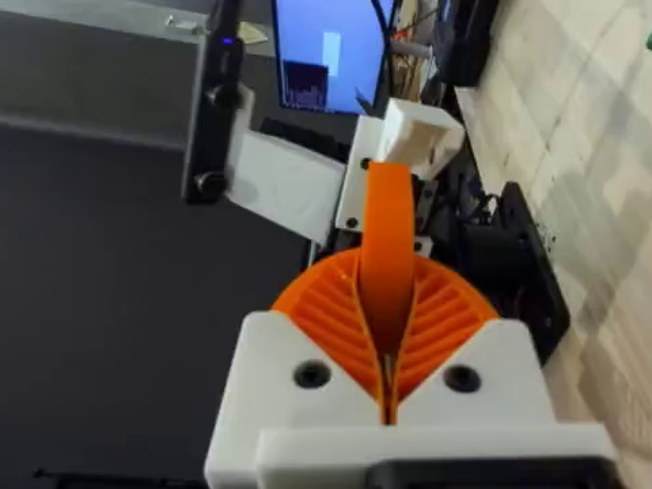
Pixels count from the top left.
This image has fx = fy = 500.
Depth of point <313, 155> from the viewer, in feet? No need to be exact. Maybe 1 foot.
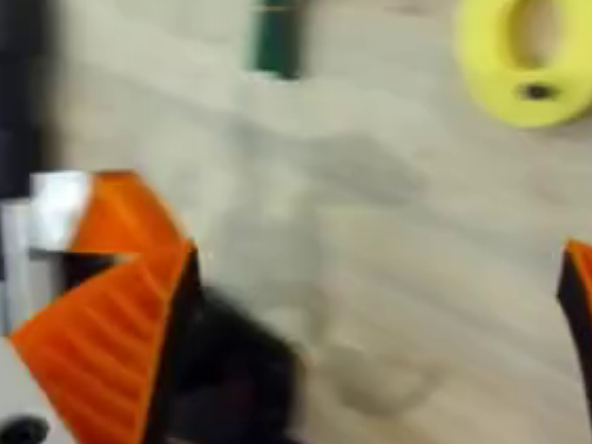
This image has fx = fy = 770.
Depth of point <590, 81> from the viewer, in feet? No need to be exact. Maybe 1 foot.
